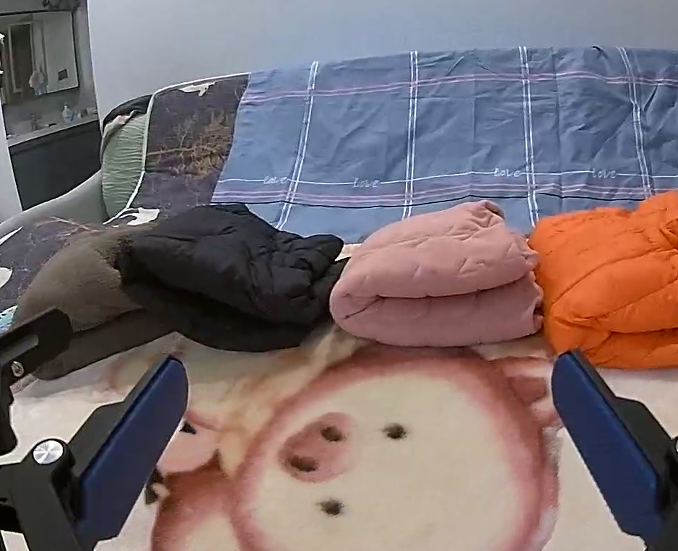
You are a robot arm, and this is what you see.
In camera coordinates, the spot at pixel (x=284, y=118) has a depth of 124.6 cm.
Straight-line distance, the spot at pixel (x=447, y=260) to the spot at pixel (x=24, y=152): 333.6 cm.
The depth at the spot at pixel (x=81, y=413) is 40.3 cm.
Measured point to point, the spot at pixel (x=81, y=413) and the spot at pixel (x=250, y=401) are 19.5 cm apart.
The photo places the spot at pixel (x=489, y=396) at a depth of 36.3 cm.
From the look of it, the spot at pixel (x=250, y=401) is 40.9 cm from the camera.
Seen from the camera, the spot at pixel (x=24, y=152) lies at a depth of 257.3 cm.
